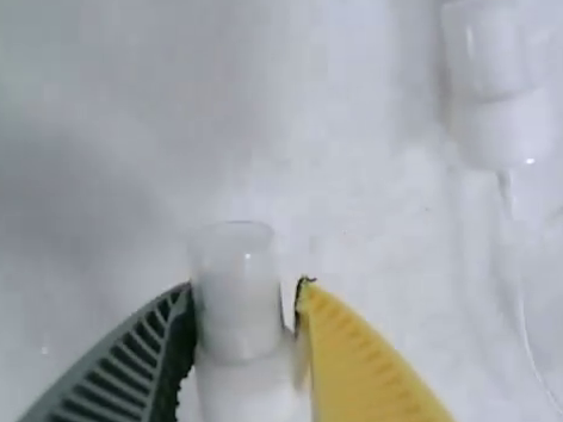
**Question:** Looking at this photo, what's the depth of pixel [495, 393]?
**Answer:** The camera is 0.193 m from pixel [495, 393].

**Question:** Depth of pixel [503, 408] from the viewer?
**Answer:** It's roughly 0.196 m from the lens.

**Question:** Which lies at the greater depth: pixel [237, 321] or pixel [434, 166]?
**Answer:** Pixel [434, 166] is more distant.

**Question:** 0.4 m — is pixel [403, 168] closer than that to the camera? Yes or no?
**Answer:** Yes.

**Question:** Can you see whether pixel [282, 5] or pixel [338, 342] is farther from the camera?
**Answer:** Probably pixel [282, 5].

